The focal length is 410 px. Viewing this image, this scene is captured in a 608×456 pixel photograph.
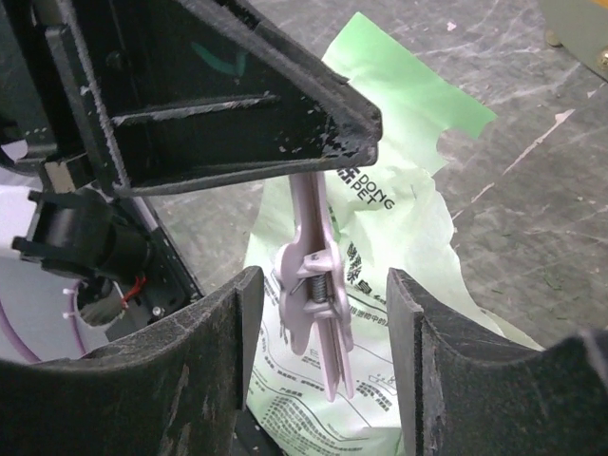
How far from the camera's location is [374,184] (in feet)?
0.892

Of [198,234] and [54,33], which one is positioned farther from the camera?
[198,234]

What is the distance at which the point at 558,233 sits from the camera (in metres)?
0.369

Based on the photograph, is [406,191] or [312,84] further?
[406,191]

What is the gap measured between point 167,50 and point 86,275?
381 mm

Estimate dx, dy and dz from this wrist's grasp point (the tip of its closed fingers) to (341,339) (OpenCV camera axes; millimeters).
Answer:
(7, 26, 13)

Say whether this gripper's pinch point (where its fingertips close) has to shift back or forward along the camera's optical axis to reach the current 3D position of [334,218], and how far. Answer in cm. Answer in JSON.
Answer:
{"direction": "forward", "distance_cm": 14.3}

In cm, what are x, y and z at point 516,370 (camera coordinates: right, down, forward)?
(2.2, 1.5, 4.2)

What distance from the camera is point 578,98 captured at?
40.0 cm

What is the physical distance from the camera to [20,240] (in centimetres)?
39.3

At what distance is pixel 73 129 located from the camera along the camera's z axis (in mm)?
130

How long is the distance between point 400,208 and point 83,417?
227 millimetres

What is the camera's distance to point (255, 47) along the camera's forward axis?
0.119 meters

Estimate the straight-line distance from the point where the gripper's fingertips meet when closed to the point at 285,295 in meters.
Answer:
0.016

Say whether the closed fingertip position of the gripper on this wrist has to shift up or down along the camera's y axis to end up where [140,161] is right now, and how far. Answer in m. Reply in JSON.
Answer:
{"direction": "up", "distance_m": 0.039}

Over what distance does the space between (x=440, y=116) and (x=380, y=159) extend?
0.047 metres

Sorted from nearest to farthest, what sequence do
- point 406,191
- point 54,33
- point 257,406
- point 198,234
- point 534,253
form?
1. point 54,33
2. point 406,191
3. point 257,406
4. point 534,253
5. point 198,234

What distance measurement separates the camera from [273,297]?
1.106 ft

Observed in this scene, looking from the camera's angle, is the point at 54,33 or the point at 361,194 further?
the point at 361,194

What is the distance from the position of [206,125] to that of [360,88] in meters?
0.185

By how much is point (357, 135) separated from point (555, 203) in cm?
33.7

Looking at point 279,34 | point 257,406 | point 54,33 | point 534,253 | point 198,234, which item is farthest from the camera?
point 198,234

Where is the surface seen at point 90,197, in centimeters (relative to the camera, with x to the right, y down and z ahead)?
(-21.7, -3.2, 44.1)

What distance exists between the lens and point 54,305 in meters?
0.570

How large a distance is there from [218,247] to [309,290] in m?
0.370

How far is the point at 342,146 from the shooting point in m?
0.131

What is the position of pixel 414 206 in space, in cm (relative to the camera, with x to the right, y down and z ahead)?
(6.9, -1.3, 25.2)
